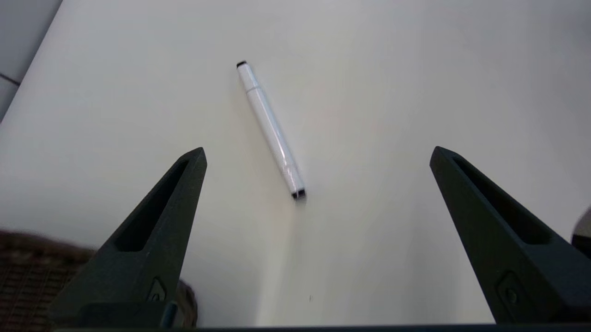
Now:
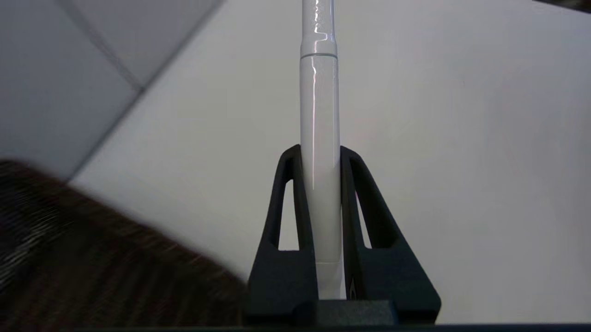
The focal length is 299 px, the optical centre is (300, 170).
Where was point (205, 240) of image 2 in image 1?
hidden
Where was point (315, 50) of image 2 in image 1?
moved
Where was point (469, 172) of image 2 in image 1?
[408, 76]
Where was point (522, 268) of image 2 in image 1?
[485, 169]
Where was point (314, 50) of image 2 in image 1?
moved
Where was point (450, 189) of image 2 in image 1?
[390, 102]
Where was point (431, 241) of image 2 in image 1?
[379, 167]
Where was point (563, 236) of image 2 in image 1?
[524, 122]
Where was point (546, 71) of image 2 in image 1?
out of view
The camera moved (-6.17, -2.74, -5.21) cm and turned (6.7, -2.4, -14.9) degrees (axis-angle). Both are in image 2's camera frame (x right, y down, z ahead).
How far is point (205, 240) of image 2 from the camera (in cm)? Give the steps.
Match in image 1: hidden, so can't triangulate
Depth by eye ≈ 33.6 cm
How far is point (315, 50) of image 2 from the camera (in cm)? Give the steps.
Match in image 1: it moved, so can't triangulate
Depth by eye ≈ 12.0 cm
